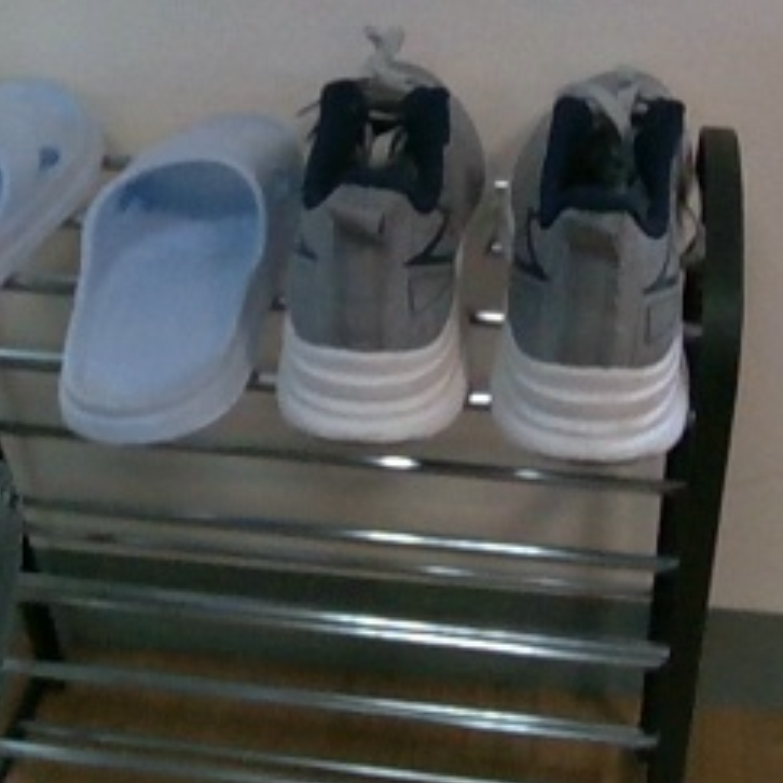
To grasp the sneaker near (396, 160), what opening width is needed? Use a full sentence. The width across the sneaker near (396, 160) works out to 2.7 inches.
